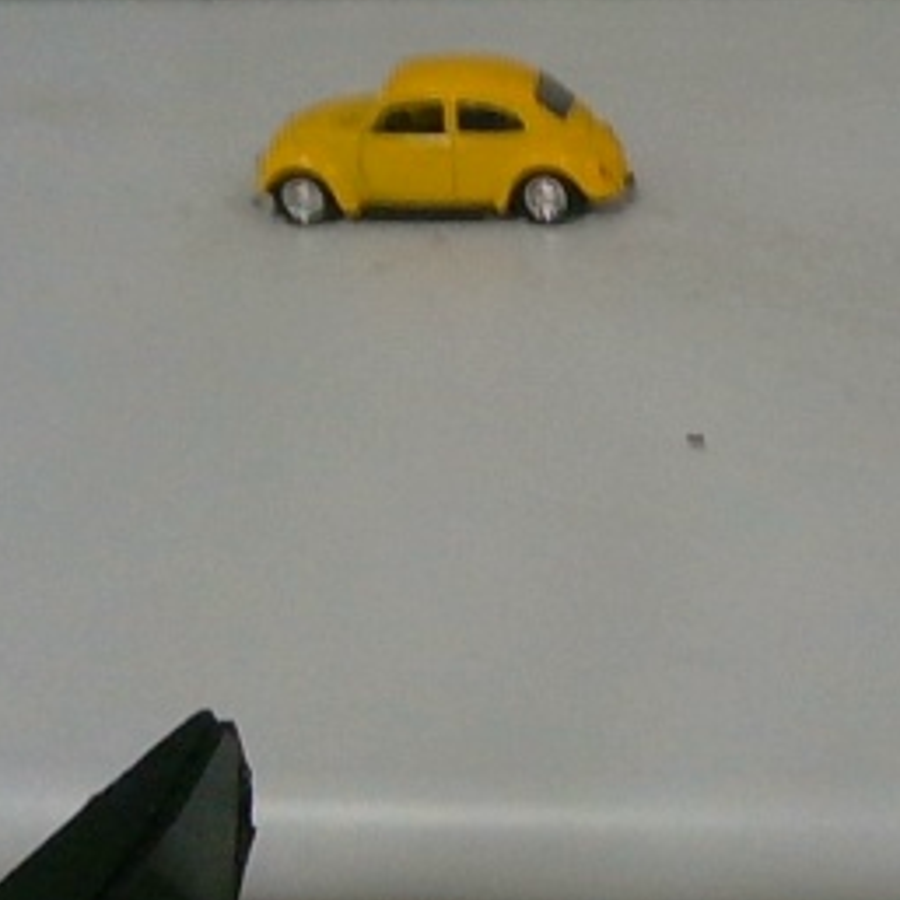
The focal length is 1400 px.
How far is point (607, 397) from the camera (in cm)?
40.1
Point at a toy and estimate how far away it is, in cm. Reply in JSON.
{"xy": [467, 131], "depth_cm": 47.4}
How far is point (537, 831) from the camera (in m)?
0.28
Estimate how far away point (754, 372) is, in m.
0.41
